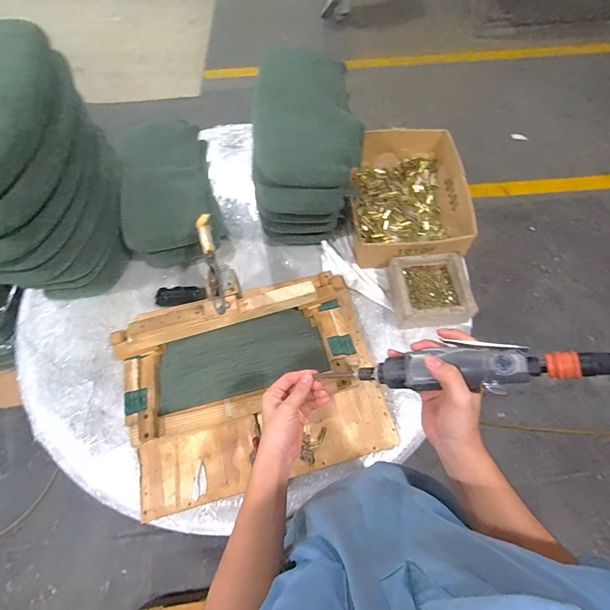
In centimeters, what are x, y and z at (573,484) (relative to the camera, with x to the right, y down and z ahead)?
(106.6, 71.2, 133.2)

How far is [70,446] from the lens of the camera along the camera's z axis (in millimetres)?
732

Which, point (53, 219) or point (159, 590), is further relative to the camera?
point (159, 590)

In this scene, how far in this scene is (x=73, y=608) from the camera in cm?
128.9

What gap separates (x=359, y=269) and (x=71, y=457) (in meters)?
0.792

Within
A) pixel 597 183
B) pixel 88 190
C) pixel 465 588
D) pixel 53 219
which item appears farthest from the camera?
pixel 597 183

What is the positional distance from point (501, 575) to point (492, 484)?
165 millimetres

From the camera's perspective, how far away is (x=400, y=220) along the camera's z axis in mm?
951

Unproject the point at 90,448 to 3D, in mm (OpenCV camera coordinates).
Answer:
(-469, 315, 733)

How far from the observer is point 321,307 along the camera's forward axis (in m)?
0.798

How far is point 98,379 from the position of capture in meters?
0.803

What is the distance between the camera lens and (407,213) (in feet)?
3.163

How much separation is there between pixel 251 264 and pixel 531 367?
0.696 metres

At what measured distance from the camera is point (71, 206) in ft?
2.372

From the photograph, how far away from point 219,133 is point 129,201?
461 millimetres

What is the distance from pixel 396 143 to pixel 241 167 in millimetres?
492

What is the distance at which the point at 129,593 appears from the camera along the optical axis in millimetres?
1299

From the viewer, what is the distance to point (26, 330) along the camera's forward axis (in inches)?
33.44

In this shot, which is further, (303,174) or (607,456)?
(607,456)

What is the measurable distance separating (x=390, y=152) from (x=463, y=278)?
19.18 inches

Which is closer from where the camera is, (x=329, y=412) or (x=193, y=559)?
(x=329, y=412)

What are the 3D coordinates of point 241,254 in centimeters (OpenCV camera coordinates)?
(-17.2, -13.7, 91.1)

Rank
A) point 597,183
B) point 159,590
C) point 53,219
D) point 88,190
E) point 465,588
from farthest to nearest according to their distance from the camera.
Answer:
point 597,183 → point 159,590 → point 88,190 → point 53,219 → point 465,588
